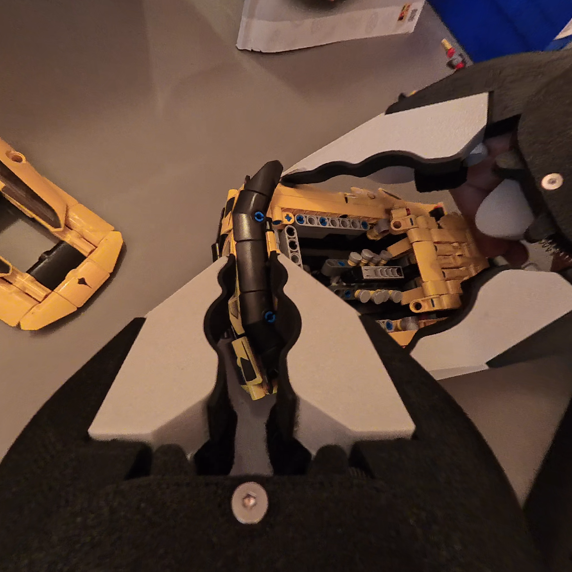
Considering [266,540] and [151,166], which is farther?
[151,166]

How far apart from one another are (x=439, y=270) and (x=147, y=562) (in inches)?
7.29

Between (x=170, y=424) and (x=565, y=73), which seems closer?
(x=170, y=424)

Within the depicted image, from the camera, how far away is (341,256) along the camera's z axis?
209mm

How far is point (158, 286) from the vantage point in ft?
0.593

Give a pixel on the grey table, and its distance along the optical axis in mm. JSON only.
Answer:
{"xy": [125, 92], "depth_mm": 207}

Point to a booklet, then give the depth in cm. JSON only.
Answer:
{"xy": [329, 10], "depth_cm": 28.9}

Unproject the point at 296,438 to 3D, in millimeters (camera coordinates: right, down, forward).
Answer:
(2, 37, 77)

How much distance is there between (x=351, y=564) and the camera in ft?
0.147

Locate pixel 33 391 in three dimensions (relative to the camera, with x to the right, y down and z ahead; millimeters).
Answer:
(-122, 51, 140)

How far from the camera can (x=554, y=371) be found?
33.1 cm

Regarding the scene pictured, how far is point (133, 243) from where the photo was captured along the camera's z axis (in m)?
0.181

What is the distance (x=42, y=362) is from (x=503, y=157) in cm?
22.4

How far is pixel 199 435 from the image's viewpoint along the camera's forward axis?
69 millimetres

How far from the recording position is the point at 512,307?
0.435 ft

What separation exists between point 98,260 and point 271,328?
0.338ft

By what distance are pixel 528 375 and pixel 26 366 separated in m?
0.387

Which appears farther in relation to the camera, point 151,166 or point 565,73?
point 151,166

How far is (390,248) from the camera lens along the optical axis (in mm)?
210
